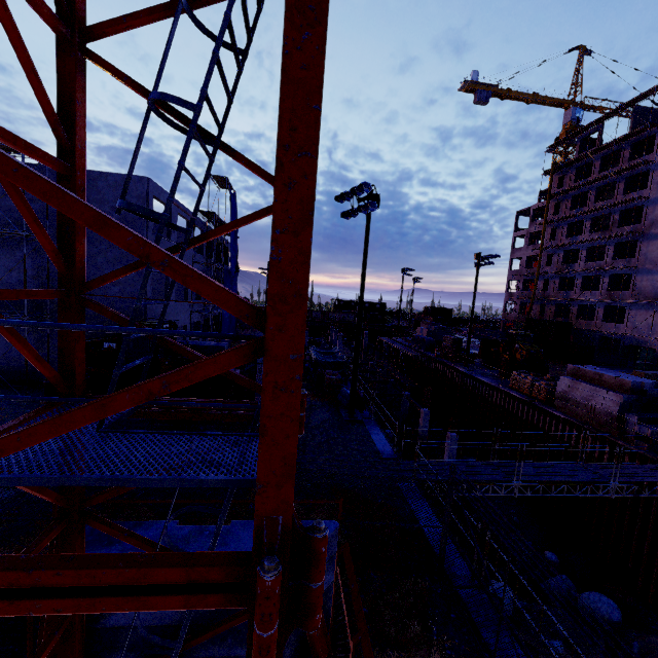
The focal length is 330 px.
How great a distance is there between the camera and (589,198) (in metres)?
45.8

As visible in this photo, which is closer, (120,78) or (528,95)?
(120,78)

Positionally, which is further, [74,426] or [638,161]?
[638,161]

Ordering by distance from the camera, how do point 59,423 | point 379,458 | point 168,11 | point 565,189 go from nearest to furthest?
point 59,423 → point 168,11 → point 379,458 → point 565,189

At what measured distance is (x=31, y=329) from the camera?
57.2 ft

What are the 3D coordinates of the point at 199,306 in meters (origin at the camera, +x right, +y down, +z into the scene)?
(-11.61, -1.99, 29.59)

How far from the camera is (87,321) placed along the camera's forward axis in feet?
59.8

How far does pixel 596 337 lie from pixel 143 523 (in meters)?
54.4

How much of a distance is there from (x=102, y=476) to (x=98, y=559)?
2.65 ft

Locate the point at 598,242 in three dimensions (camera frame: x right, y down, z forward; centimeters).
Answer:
(3476, -1119, 4238)

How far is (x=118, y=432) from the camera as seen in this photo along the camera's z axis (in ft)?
9.55

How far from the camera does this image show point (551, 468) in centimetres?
1323

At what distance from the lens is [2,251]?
57.0 feet

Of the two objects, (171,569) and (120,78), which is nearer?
(171,569)

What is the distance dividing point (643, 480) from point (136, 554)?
58.9 ft

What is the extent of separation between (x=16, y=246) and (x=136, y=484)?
22.1 metres

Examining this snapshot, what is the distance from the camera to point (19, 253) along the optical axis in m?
17.5

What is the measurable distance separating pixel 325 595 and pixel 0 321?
241 inches

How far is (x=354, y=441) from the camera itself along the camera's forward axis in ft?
47.0

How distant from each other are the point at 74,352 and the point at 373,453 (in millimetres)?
11894

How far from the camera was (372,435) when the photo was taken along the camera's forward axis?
1509cm

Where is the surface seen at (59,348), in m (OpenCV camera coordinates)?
(-2.88, 0.20, 3.51)

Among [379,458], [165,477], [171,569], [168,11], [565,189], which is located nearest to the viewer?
[171,569]
